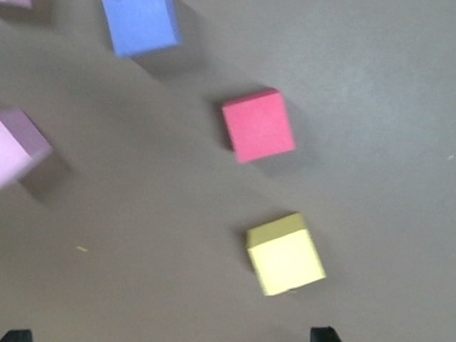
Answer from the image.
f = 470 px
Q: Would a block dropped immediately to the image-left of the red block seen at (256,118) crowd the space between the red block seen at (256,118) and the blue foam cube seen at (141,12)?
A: yes
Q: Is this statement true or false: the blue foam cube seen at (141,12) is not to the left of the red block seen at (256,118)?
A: false
